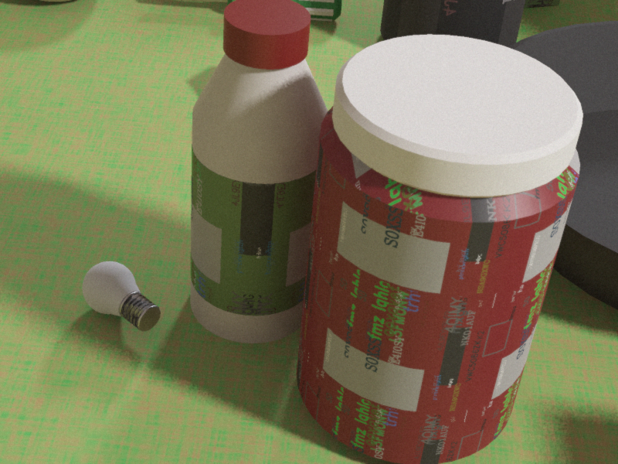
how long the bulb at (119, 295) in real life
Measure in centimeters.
3.4
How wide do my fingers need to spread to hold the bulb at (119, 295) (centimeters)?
1.7
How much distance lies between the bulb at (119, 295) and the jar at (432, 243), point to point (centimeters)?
15.4
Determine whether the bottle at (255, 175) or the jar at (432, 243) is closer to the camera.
jar
